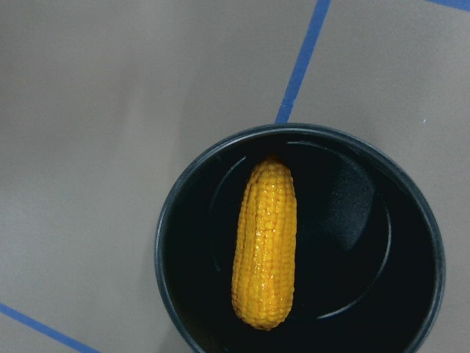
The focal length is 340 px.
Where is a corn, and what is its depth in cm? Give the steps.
Location: (265, 251)
Edge pixels: (260, 328), (269, 157)
Size in the image = √((269 - 260)² + (328 - 157)²) = 171 px
Real size ≈ 12.5 cm
Distance from the camera = focal length × real size / size in the image = 340 × 12.5 / 171 = 24.9 cm
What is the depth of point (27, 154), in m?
0.337
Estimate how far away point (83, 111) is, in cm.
31.8
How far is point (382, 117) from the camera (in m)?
0.265
